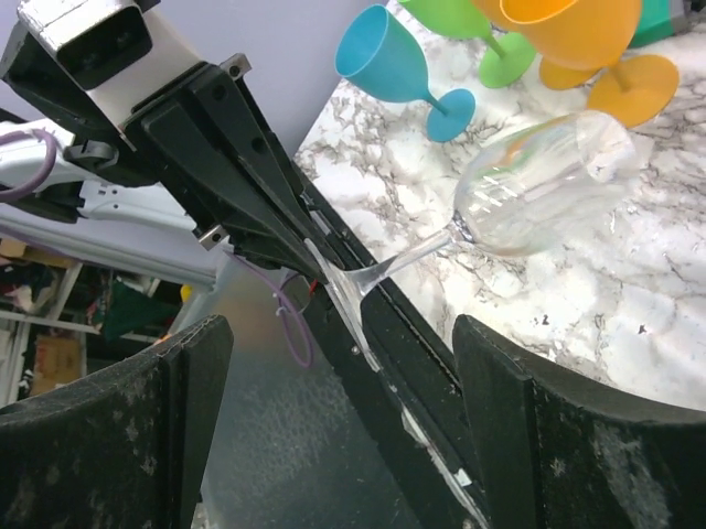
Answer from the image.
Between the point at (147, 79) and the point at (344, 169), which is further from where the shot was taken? The point at (344, 169).
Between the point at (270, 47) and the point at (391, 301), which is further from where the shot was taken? The point at (270, 47).
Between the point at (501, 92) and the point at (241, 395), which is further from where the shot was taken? The point at (241, 395).
